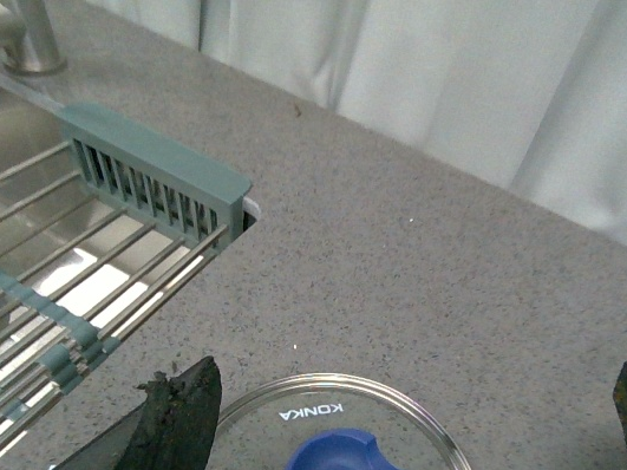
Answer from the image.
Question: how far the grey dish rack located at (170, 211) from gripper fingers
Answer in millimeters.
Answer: ~403 mm.

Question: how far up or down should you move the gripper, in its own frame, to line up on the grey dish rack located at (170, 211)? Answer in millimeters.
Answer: Down: 89 mm.

